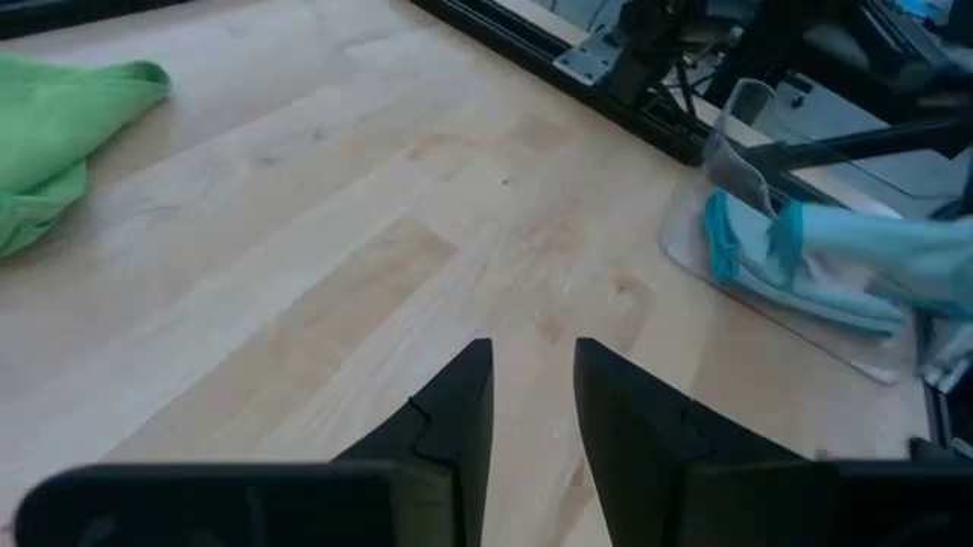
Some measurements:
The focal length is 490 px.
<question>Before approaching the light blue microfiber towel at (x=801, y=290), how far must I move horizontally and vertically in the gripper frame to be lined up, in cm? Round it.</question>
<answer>It's 25 cm right and 10 cm down.</answer>
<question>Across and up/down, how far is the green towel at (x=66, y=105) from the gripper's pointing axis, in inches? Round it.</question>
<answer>Move the gripper 10 in left and 2 in up.</answer>
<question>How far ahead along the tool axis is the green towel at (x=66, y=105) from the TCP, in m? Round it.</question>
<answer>About 0.21 m along the axis.</answer>
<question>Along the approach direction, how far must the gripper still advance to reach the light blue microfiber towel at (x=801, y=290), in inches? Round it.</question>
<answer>I'd say 11 in.</answer>
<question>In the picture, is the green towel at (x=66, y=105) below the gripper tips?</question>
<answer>No.</answer>
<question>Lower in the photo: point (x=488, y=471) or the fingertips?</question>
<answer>Point (x=488, y=471) is lower in the photo.</answer>
